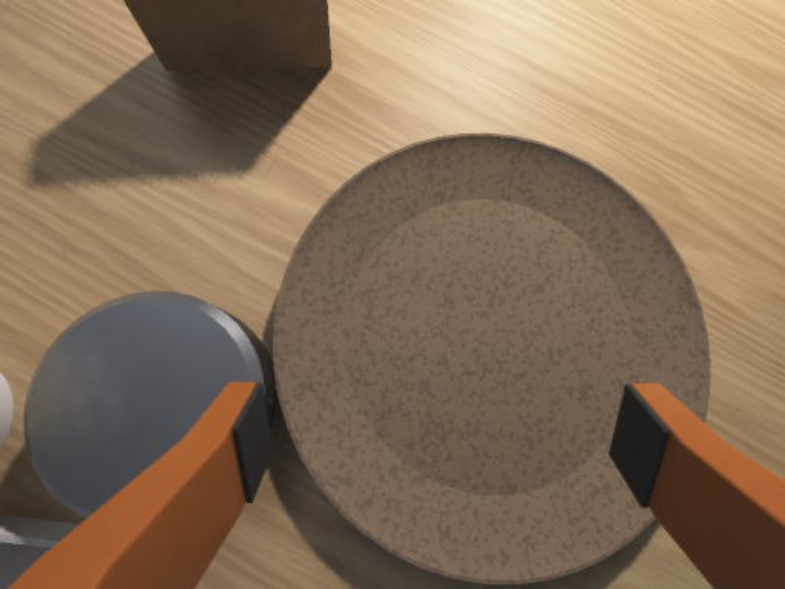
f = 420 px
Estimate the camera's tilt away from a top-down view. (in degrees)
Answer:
13 degrees
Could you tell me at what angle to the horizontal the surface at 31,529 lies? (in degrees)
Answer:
89 degrees
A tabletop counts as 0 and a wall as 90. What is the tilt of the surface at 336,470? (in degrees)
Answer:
23 degrees
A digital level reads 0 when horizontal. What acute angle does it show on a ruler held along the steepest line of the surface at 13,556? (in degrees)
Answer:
0 degrees
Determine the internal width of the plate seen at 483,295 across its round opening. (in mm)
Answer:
200 mm
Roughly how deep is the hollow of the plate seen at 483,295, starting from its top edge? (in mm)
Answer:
11 mm
